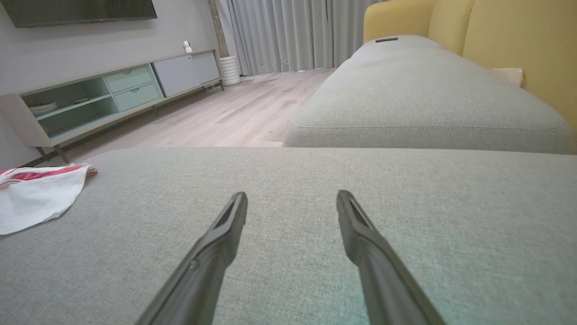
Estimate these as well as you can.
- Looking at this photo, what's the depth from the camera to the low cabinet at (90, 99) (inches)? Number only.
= 63.1
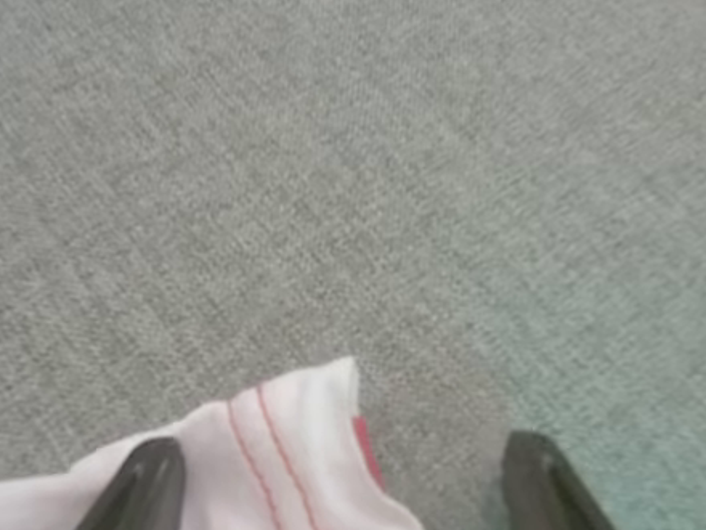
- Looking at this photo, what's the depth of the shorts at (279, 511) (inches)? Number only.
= 3.7
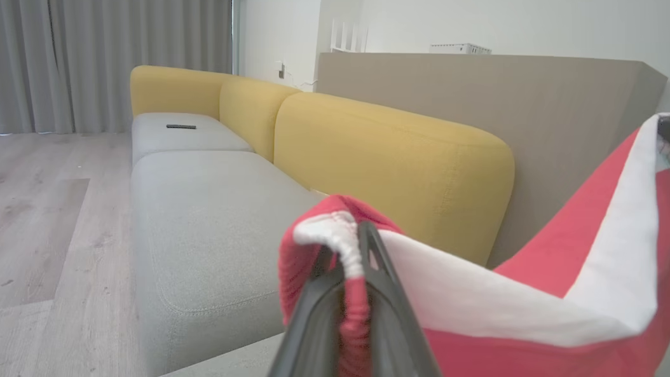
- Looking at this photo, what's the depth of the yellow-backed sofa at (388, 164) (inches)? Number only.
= 34.9
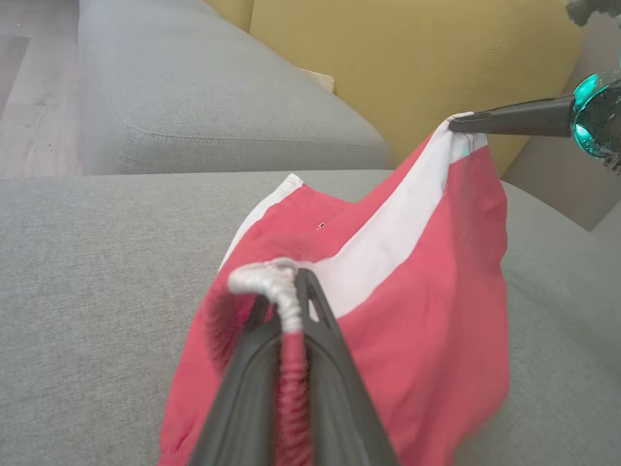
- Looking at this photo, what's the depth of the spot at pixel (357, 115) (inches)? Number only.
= 31.4
